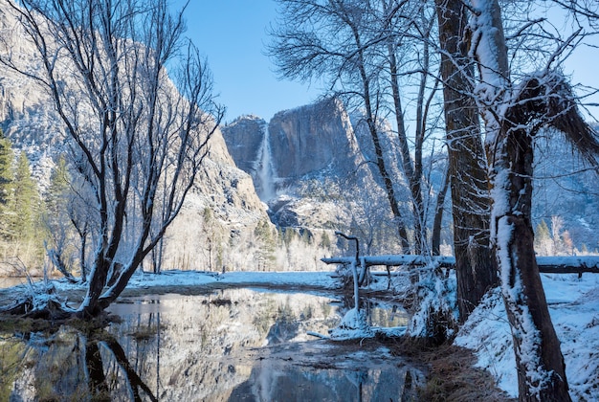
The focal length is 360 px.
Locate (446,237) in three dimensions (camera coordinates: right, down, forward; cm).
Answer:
(851, 213, 2112)

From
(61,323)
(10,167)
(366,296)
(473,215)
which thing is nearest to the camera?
(473,215)

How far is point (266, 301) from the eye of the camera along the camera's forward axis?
1745 centimetres

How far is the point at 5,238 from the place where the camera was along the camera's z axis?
1444 inches

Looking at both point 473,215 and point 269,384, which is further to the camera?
point 473,215

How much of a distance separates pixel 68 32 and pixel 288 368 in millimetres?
8353

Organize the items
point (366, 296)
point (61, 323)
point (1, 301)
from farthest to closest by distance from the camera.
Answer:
point (366, 296) → point (1, 301) → point (61, 323)

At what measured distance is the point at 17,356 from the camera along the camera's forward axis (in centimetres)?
577

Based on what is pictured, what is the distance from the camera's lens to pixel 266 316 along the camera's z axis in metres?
12.2

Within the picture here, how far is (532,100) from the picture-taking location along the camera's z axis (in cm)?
265

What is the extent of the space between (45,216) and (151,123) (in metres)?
28.7

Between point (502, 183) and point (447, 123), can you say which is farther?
point (447, 123)

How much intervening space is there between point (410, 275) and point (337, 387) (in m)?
3.22

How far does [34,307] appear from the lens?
9.21m

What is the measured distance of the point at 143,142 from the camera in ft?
41.3

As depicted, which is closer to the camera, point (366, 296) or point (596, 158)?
point (596, 158)

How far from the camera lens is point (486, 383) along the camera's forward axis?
3.79 metres

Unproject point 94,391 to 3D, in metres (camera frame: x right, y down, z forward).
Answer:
(-2.32, 2.16, 4.13)

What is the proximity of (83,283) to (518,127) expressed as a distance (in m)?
24.3

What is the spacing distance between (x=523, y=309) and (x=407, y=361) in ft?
12.6

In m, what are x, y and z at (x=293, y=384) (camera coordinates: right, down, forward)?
(-0.08, 2.40, 4.77)

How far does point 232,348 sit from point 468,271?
4.61 m

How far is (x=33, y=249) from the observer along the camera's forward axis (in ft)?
126
